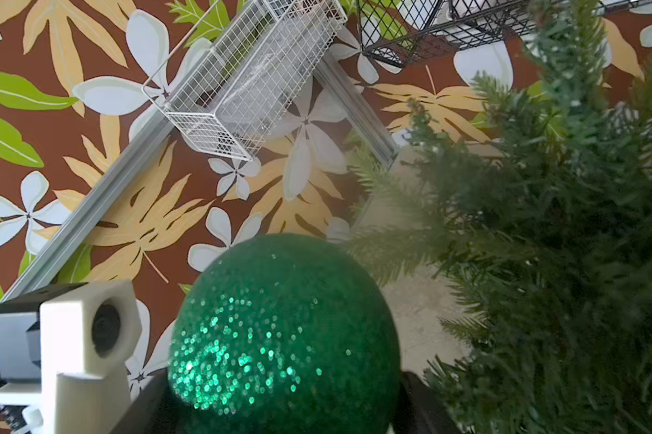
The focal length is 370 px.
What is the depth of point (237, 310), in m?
0.083
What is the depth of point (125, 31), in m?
0.550
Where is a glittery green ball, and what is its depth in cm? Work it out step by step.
Pixel: (285, 368)
Edge pixels: (179, 400), (396, 336)
Apparent size = √((396 - 179)² + (400 - 336)²) = 226 px
Real size ≈ 5.1 cm
Distance from the camera = focal length · real size / apparent size = 370 · 5.1 / 226 = 8.3 cm
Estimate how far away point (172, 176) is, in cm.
60.0
